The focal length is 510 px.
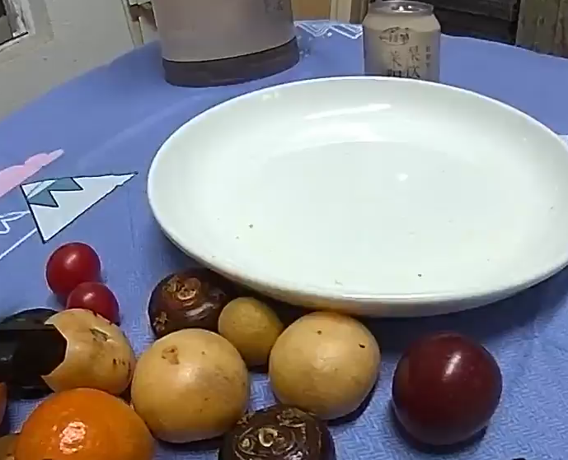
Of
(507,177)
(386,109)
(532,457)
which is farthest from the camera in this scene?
(386,109)

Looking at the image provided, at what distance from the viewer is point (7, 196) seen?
38.2cm

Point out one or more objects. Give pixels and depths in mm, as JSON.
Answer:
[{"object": "empty white plate", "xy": [373, 194], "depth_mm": 301}, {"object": "dark red plum", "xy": [447, 389], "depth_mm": 156}]

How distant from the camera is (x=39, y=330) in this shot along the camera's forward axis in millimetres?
151

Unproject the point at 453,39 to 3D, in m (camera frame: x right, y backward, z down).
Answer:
(0.208, -0.580, -0.245)

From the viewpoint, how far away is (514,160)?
0.310 m

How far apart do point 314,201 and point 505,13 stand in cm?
121.6

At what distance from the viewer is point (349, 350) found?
180 mm

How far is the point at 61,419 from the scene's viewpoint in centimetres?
12.7

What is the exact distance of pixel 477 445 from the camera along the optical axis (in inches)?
6.60

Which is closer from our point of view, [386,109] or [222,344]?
[222,344]

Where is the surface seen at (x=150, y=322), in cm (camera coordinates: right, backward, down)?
(-6.6, -23.9, 4.4)

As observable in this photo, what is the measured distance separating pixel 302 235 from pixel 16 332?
16.1 cm

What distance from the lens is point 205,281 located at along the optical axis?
0.228 m

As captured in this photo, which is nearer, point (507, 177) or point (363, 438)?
point (363, 438)

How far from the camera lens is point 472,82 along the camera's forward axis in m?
0.463

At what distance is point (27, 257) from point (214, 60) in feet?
0.992

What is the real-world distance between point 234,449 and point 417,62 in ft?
1.108
